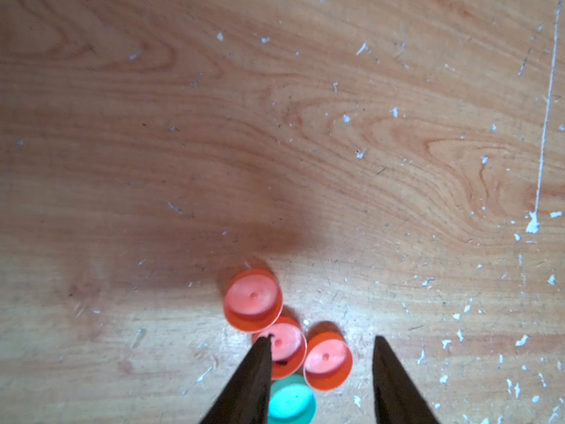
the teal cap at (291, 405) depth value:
13.5 cm.
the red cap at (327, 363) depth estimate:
13.4 cm.
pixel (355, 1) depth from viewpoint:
11.6 cm.
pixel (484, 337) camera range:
15.3 cm.
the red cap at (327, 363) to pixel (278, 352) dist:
2.7 cm.
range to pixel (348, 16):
11.6 cm.
